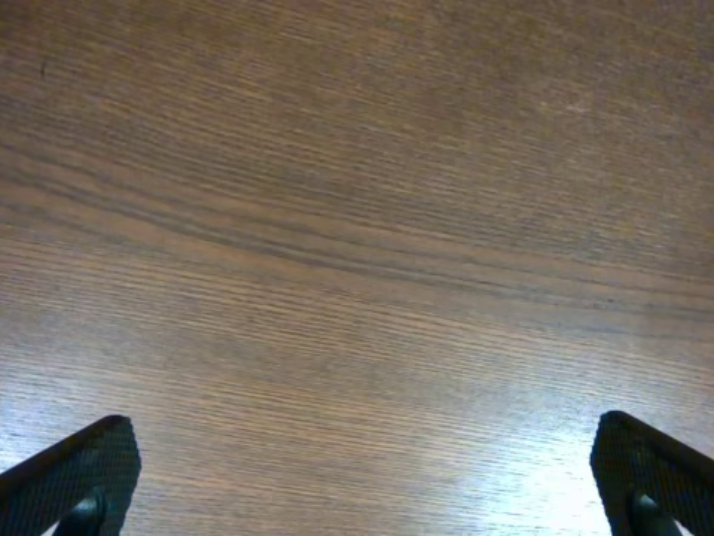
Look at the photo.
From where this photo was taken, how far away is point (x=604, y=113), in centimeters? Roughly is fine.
approximately 19 cm
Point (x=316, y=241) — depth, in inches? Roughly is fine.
approximately 8 in
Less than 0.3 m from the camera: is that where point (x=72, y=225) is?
yes
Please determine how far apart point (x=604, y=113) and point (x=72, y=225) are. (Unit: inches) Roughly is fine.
approximately 8 in
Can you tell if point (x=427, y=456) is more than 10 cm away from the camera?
yes
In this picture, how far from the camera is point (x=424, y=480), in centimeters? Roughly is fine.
approximately 22 cm
